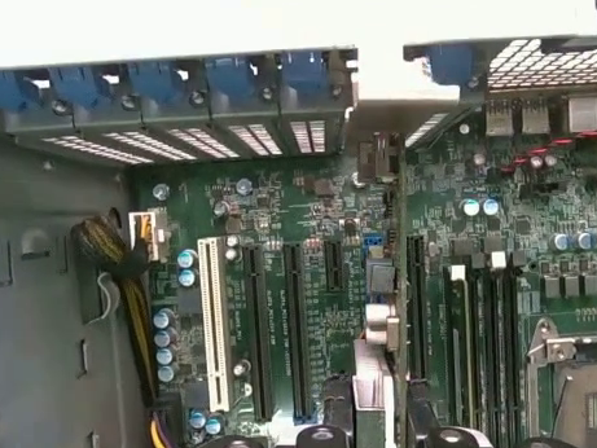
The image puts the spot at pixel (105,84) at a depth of 5.9 in.
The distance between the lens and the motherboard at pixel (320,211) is 10.3 in.
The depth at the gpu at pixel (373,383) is 5.3 in.
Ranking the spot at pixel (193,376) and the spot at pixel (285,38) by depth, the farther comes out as the spot at pixel (193,376).
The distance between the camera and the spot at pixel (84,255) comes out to 8.6 in.
